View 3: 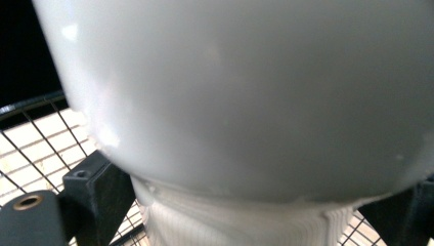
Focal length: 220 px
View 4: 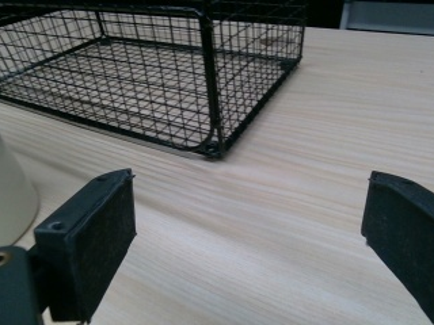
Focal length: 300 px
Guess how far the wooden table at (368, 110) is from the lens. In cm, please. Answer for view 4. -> 26.3 cm
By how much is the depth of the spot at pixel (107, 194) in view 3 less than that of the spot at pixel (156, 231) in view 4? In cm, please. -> 10.8 cm
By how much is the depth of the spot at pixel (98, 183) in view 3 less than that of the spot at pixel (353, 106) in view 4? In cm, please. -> 20.7 cm
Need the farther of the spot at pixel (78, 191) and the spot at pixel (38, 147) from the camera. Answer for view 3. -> the spot at pixel (38, 147)
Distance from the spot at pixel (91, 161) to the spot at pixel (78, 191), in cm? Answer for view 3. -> 1.1 cm
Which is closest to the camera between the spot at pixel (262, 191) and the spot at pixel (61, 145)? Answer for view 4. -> the spot at pixel (262, 191)
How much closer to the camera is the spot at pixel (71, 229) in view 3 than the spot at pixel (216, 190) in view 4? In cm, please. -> 13.7 cm
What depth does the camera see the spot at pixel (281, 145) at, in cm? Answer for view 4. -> 23.3 cm
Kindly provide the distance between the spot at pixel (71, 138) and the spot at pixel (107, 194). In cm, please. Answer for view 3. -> 33.7 cm
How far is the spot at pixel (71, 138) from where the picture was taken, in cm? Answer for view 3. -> 34.5 cm
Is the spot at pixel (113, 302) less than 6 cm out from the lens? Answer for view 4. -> no
